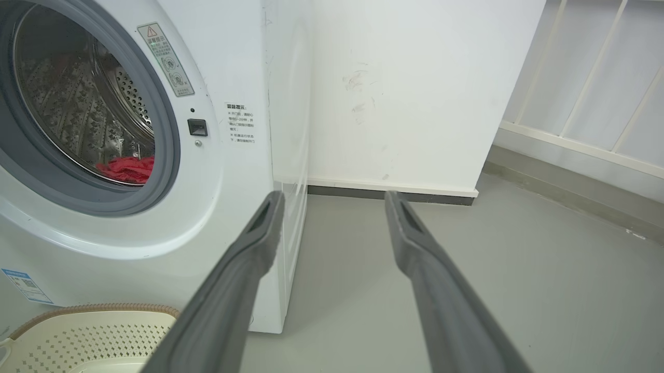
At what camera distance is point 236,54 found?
272 mm

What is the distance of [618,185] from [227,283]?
193.5cm

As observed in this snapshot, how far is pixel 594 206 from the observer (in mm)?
1097

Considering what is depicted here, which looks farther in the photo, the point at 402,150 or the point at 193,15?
the point at 402,150

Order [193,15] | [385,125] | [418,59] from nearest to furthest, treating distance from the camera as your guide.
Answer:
[193,15] < [418,59] < [385,125]

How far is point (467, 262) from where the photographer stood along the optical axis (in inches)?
31.76

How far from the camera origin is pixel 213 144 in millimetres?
347

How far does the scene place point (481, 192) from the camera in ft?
3.851

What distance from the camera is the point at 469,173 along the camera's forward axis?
1006 millimetres

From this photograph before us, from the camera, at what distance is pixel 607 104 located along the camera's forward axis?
3.799 ft

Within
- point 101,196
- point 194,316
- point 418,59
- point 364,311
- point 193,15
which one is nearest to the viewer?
point 194,316

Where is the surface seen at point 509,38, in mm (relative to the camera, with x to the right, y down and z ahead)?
(552, -450, 776)

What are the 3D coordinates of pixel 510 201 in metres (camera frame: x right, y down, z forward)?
(0.798, 0.080, 1.125)

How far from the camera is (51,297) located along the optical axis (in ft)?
1.768

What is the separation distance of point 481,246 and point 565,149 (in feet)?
3.180

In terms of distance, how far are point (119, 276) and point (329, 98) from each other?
741 mm

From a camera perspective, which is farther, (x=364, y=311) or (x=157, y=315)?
(x=364, y=311)

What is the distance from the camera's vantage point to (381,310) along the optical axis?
0.654 metres

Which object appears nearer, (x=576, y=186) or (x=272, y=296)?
(x=272, y=296)

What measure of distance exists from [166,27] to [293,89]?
0.695 ft

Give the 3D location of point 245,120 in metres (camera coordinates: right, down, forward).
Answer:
(-0.102, -0.075, 0.309)

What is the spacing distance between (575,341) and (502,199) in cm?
64.2

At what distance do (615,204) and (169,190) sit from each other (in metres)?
1.691
